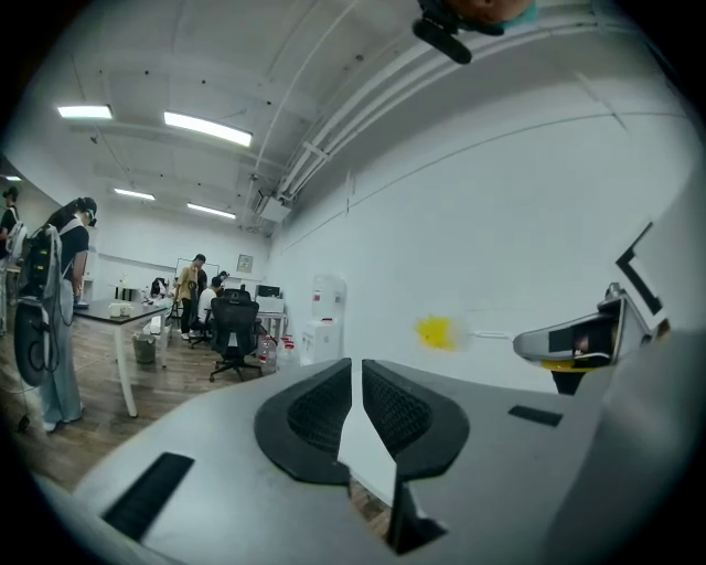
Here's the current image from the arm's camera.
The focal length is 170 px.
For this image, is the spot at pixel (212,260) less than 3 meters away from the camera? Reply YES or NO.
NO

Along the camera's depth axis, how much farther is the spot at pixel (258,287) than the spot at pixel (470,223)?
Roughly 2.08 meters

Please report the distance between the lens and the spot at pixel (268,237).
Roughly 4.96 meters

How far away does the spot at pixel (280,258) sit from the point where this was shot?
Roughly 3.72 meters

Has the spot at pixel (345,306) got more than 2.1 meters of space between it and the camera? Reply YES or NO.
NO

